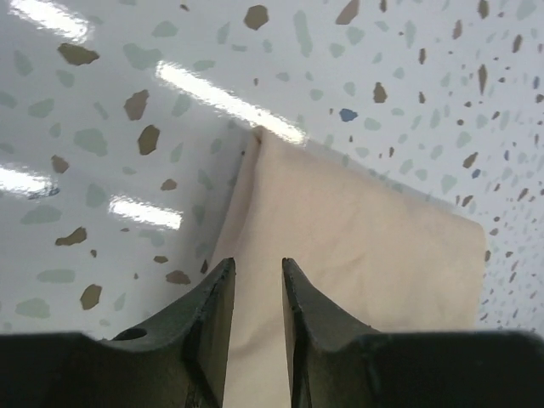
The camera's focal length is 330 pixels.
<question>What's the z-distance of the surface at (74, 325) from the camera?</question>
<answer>About 9.2 in</answer>
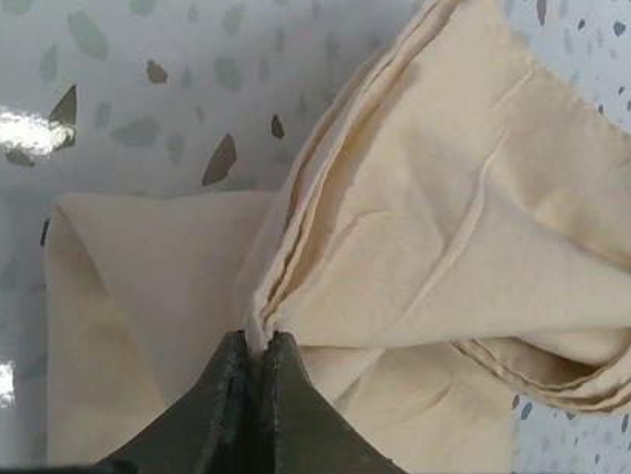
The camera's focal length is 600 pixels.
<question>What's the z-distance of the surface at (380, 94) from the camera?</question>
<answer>About 7.6 in</answer>
